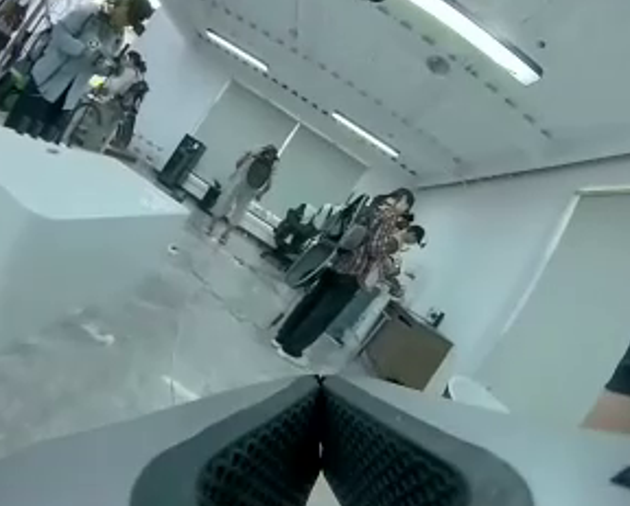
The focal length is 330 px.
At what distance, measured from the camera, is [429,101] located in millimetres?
3530

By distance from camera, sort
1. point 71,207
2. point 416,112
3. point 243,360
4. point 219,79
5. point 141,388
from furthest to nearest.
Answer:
point 219,79
point 416,112
point 243,360
point 141,388
point 71,207

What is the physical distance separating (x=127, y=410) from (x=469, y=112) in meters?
3.85

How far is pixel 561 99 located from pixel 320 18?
8.469 feet

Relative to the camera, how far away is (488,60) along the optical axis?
2299 mm

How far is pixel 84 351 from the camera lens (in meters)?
1.26

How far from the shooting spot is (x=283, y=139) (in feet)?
16.37

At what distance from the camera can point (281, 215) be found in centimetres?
513.6

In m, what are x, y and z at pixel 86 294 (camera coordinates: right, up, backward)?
(-1.074, -0.214, -1.396)

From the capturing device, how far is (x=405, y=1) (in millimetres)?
2212

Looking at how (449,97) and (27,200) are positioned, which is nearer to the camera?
(27,200)

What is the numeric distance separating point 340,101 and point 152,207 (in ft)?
11.96

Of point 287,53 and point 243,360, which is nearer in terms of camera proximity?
point 243,360

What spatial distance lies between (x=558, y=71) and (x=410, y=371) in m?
2.82

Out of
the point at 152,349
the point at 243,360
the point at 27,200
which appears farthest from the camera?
the point at 243,360

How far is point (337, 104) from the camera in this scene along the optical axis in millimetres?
4561

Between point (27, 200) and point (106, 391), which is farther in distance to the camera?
point (106, 391)

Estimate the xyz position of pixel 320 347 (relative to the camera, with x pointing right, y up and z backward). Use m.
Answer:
(0.053, -0.920, -3.202)

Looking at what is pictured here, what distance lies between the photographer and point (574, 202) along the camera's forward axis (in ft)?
8.14

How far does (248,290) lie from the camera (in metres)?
3.43

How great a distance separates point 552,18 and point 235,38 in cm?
432.9

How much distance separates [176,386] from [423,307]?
3127mm

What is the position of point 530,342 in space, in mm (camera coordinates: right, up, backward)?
(1694, -739, -2345)
